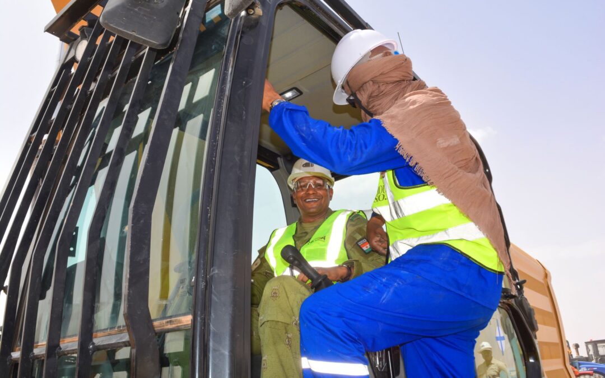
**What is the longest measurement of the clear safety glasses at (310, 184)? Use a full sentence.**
Lengthwise, the clear safety glasses at (310, 184) comes in at around 0.16 m.

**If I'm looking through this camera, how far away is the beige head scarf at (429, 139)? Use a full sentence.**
Along the camera's viewing axis, the beige head scarf at (429, 139) is 2.05 m out.

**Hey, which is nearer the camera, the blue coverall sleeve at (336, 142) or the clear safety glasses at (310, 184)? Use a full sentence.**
Between the blue coverall sleeve at (336, 142) and the clear safety glasses at (310, 184), the lens is nearest to the blue coverall sleeve.

